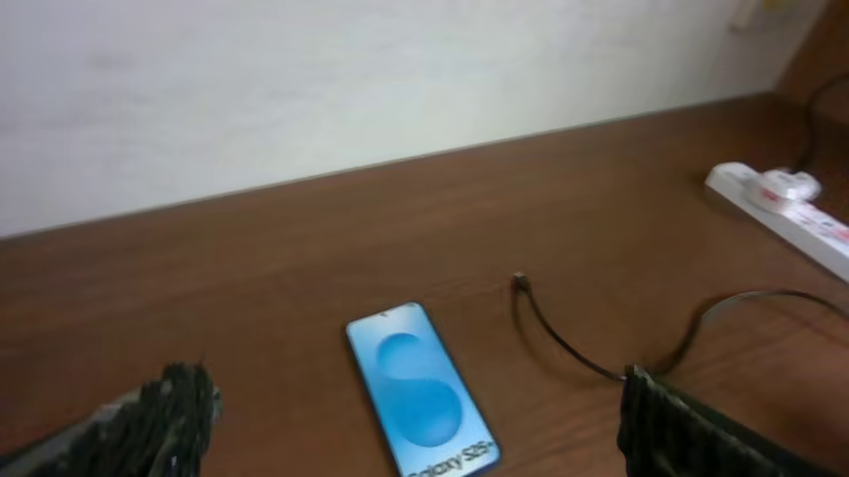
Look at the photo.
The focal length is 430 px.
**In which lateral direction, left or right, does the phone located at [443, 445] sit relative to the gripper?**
Confirmed: right.

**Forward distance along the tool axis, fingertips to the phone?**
Roughly 15.0 centimeters ahead of the tips.

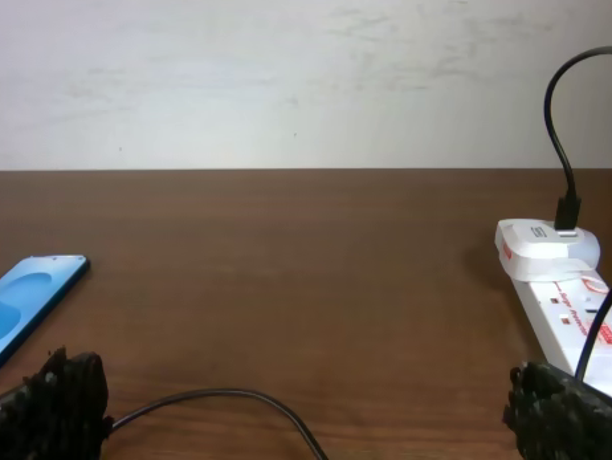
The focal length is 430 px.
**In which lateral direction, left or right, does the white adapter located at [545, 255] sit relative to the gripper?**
Confirmed: right.

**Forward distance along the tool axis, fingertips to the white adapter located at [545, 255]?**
Roughly 22.0 centimeters ahead of the tips.

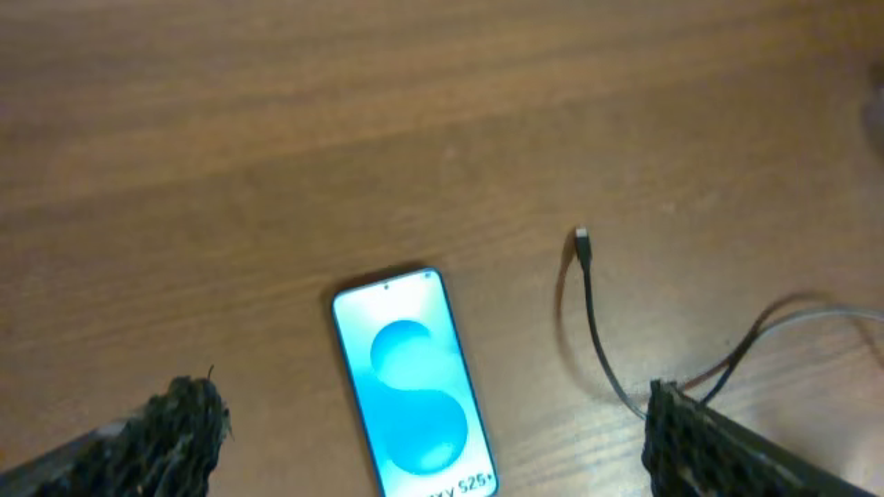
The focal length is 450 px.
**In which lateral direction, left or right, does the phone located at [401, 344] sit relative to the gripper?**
Confirmed: left.

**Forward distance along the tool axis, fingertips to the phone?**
Roughly 16.7 centimeters ahead of the tips.

